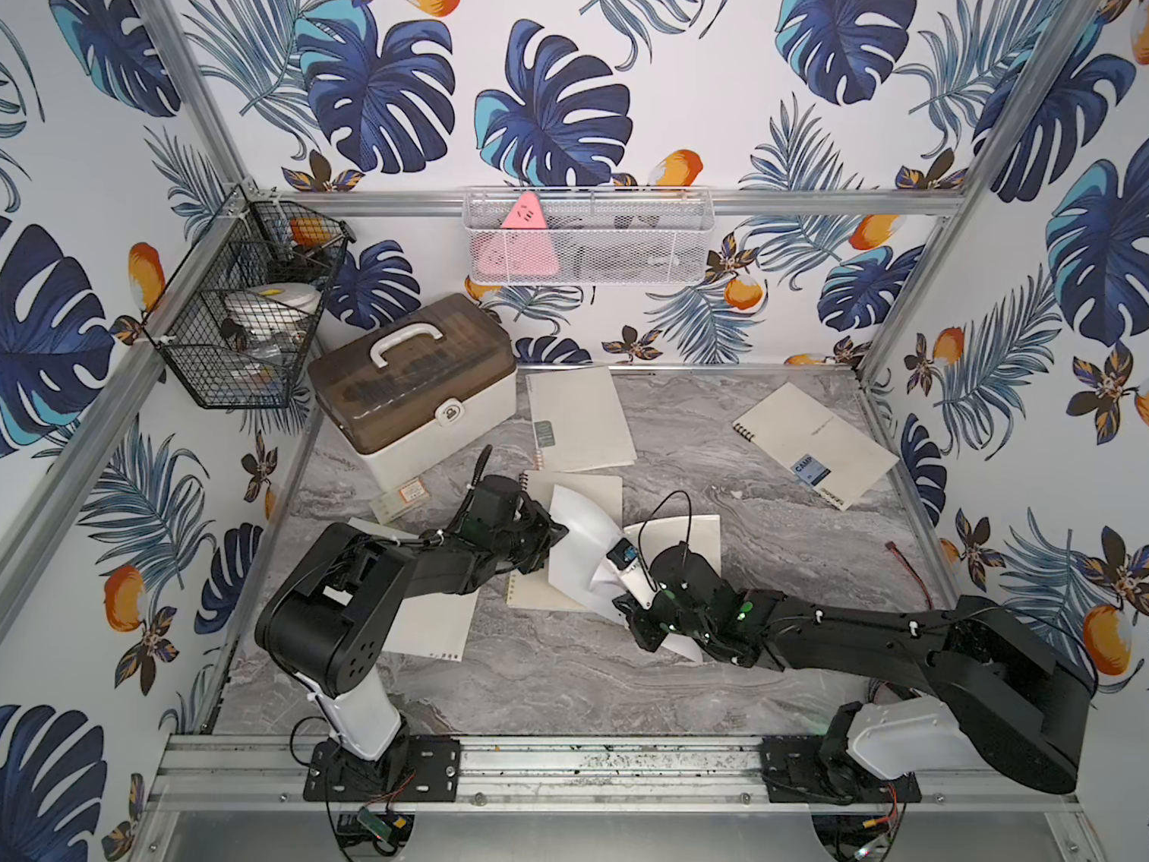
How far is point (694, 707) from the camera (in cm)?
81.7
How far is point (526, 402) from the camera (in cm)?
117.4
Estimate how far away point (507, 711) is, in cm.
81.1
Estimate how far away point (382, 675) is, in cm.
84.4
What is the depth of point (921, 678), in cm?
47.5
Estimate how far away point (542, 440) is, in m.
1.108
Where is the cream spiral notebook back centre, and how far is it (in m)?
(577, 422), 1.141 m
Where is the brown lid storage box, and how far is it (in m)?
(408, 390), 0.919 m
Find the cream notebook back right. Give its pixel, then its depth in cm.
(825, 451), 110.5 cm
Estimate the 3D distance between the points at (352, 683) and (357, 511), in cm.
56.5
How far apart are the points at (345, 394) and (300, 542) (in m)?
0.270
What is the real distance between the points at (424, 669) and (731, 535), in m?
0.549
